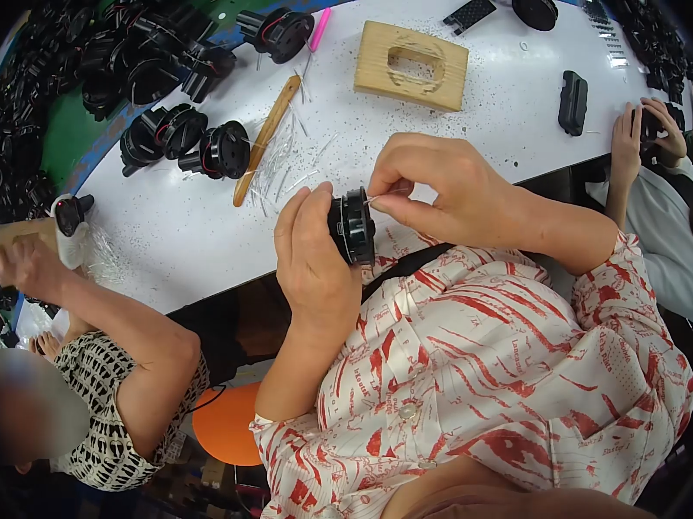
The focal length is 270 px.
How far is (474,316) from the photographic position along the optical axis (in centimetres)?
18.2

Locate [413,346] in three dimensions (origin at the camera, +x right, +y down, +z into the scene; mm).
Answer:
(54, 70, 201)

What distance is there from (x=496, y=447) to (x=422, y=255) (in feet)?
0.70

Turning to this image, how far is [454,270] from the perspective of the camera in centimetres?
25.7

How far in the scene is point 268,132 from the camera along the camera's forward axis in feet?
0.92

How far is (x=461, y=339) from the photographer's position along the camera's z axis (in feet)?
0.58

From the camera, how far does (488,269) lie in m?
0.25

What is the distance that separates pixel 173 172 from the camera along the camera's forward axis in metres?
0.29

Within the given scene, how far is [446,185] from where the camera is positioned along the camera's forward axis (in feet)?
0.49

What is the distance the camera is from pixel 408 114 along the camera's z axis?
0.28m

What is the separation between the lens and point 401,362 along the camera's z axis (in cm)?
20.0

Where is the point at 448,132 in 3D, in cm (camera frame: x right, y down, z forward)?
(12.8, -15.9, 28.9)

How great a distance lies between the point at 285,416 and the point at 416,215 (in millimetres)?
284

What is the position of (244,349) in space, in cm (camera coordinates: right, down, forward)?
(-28.6, 25.1, 67.7)

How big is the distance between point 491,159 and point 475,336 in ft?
0.83

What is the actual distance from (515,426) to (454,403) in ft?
0.15

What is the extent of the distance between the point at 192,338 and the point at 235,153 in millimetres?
263

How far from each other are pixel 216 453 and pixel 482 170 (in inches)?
37.38
